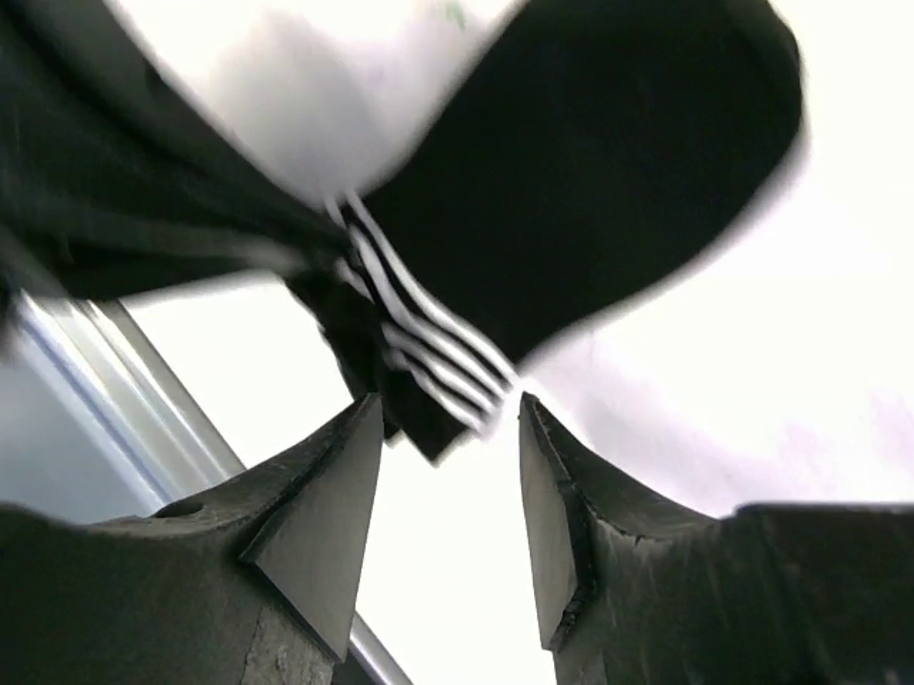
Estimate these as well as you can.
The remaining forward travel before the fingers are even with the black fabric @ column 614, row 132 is 2.2 inches.
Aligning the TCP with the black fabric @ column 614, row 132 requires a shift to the right.
